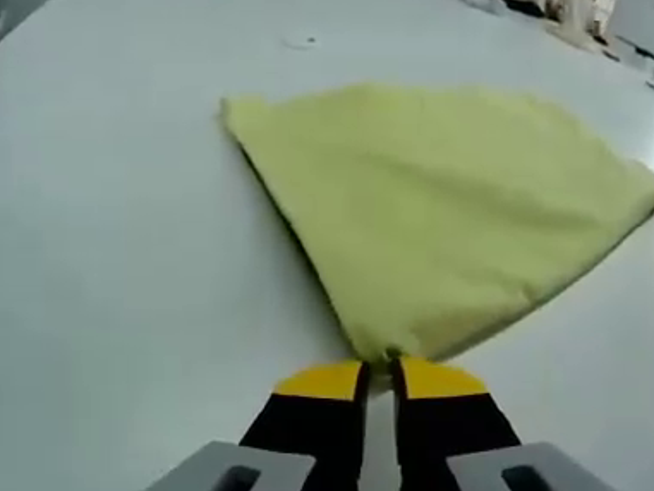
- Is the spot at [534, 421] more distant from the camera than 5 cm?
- Yes
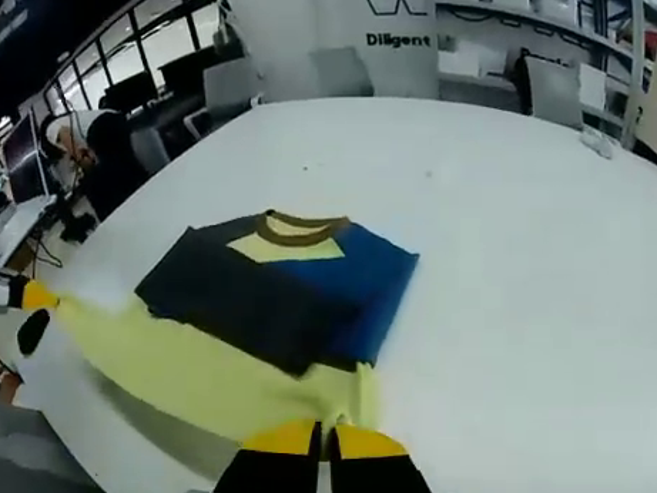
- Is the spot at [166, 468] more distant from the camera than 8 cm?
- Yes
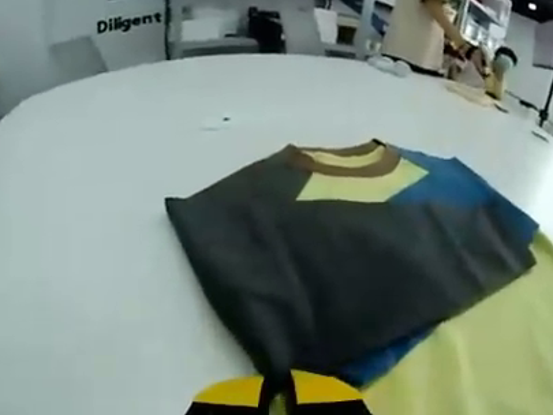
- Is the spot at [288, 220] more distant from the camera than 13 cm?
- Yes
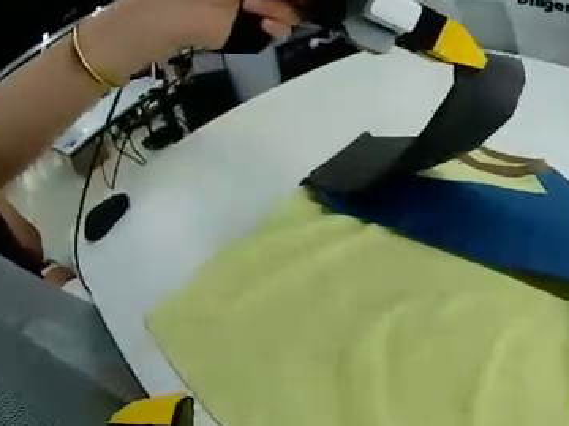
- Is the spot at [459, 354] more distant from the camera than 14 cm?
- Yes
